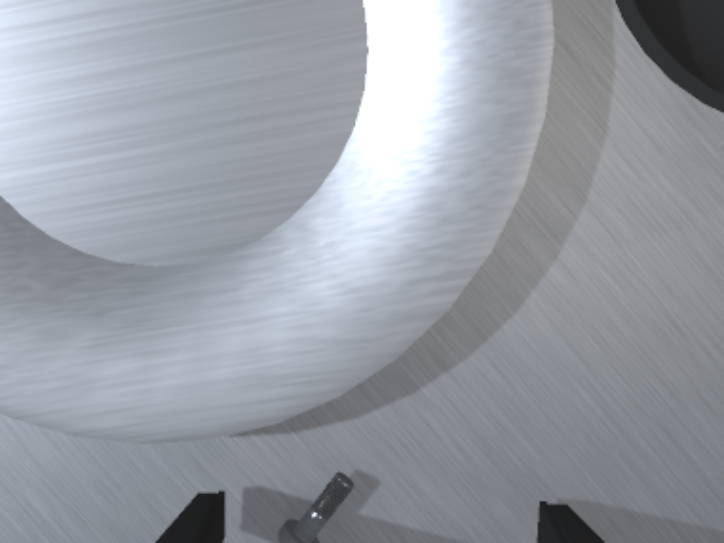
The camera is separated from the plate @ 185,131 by 0.160 metres.
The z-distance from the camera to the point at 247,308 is 0.159 metres.
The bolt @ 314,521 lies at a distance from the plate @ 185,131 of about 0.089 metres.
